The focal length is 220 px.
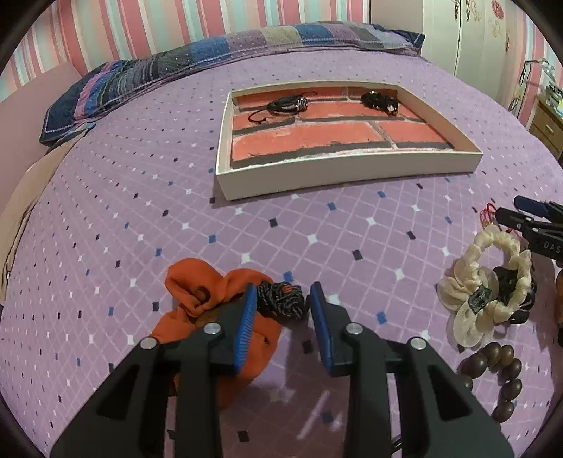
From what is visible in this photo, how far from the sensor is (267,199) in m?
0.198

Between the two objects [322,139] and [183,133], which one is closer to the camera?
[322,139]

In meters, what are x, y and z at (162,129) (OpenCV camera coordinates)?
(-0.239, -0.203, 0.350)

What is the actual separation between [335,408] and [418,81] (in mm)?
761

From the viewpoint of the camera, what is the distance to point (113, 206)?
0.742 ft

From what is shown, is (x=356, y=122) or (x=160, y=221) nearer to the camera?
(x=160, y=221)

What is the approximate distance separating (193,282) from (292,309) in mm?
60

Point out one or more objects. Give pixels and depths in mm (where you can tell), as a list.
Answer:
- orange scrunchie [210, 317]
- brick-lined tray [352, 173]: 192 mm
- black scrunchie [380, 100]: 296 mm
- dark cord bracelet [287, 105]
- dark braided knot [281, 303]: 120 mm
- purple bedspread [140, 211]: 212 mm

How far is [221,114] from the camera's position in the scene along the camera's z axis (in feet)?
1.094

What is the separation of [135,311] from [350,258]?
17.9 centimetres

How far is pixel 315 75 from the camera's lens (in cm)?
43.5

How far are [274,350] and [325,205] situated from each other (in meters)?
0.125

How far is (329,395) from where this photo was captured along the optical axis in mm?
101

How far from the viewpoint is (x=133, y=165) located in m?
0.282

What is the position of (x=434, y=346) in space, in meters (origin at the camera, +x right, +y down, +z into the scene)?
(0.106, 0.080, 0.106)

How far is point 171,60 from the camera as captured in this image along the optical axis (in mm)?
634

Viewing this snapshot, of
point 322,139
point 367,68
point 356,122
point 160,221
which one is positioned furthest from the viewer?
point 367,68

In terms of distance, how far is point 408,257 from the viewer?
149mm
